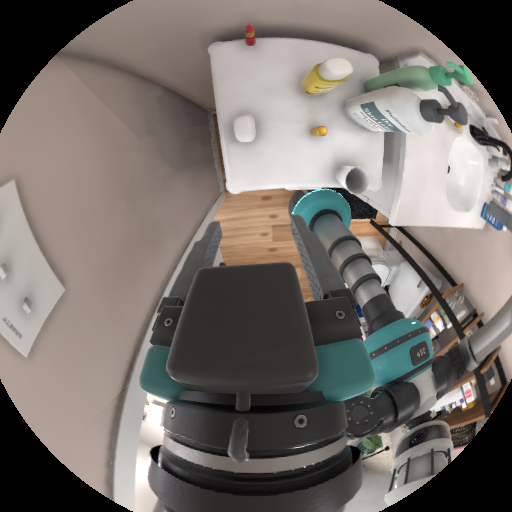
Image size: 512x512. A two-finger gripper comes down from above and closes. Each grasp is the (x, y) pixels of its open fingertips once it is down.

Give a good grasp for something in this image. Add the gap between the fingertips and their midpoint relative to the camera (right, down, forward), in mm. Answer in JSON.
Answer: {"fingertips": [[312, 122], [318, 142]], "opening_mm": 41, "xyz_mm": [110, -227, 242]}

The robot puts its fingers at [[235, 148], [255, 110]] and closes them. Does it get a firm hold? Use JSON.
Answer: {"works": true}

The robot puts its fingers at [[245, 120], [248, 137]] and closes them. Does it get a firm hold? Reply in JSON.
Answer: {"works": false, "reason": "too_narrow"}

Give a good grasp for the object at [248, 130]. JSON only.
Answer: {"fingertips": [[229, 129], [261, 128]]}

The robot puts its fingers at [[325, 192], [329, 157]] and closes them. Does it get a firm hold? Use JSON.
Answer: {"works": false, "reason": "misses"}

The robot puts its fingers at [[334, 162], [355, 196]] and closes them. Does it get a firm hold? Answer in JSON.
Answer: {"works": true}

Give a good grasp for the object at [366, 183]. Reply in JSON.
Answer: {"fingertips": [[343, 194], [355, 159]]}

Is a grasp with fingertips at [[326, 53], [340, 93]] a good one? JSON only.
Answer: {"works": true}

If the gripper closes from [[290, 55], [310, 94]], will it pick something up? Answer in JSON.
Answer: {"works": false, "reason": "misses"}

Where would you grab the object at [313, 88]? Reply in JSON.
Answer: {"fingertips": [[318, 52], [335, 94]]}

